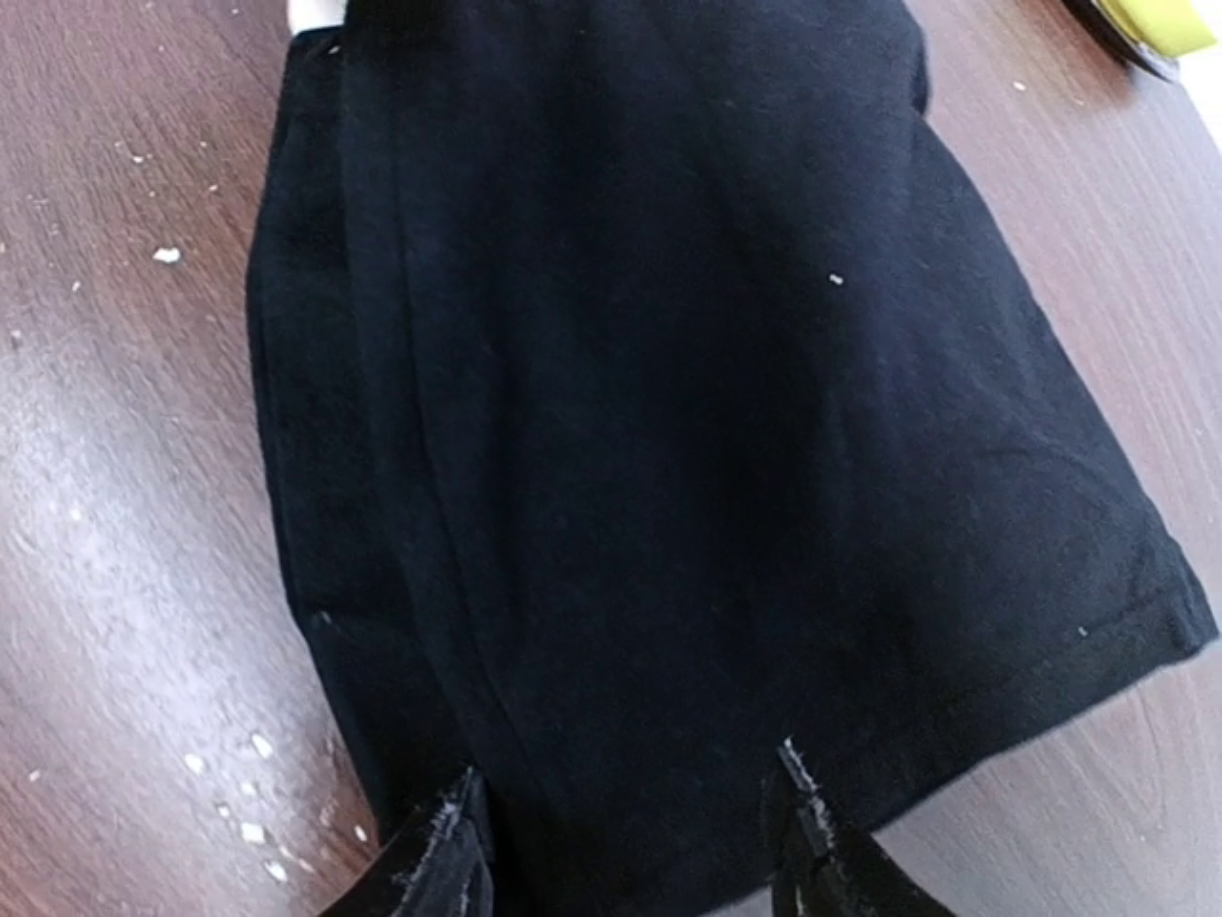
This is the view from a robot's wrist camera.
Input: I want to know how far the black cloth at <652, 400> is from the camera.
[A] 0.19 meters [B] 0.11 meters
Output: B
